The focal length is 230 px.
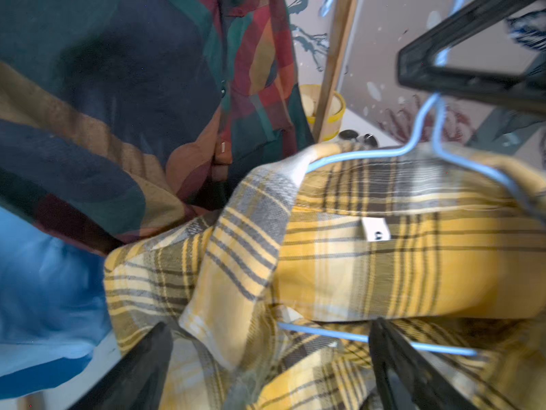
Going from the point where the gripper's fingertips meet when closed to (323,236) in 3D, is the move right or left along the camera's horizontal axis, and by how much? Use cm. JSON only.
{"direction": "right", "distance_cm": 3.7}

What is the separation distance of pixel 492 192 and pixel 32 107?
0.797 feet

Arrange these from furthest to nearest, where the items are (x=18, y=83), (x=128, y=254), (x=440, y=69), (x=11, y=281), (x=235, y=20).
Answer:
(x=235, y=20) > (x=11, y=281) > (x=128, y=254) > (x=440, y=69) > (x=18, y=83)

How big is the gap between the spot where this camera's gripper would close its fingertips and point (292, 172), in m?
0.075

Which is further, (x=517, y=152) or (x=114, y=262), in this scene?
(x=517, y=152)

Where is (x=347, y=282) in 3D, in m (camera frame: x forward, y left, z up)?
(0.159, -0.050, -0.049)

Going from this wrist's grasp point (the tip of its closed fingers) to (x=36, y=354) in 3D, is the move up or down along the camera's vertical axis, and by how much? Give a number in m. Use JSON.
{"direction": "down", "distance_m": 0.054}

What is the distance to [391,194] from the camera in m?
0.158

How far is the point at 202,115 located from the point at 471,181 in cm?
22.4

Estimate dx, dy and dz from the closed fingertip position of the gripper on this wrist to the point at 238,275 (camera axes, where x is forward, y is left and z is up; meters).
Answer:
(0.018, 0.015, 0.016)

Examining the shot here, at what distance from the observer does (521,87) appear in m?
0.094

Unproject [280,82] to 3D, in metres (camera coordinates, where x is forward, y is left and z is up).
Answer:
(0.391, -0.012, 0.197)

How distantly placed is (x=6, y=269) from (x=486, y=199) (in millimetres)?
334

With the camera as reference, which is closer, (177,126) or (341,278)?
(341,278)

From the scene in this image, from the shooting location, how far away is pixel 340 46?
0.364 m

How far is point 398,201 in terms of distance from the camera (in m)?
0.157

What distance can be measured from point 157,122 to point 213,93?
0.076 meters

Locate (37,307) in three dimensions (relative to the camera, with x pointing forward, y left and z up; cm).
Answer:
(18.2, 19.2, -7.8)

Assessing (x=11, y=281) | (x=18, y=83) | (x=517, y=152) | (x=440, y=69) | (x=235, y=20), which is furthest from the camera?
(x=517, y=152)

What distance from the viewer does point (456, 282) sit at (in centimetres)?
14.9

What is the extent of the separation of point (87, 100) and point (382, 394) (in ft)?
0.612

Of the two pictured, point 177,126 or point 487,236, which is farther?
point 177,126

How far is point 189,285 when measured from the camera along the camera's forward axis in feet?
0.445

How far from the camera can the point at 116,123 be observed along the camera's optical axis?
0.471ft

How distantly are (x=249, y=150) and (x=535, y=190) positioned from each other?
32.5cm

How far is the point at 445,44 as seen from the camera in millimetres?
105

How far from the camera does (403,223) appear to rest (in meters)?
0.156
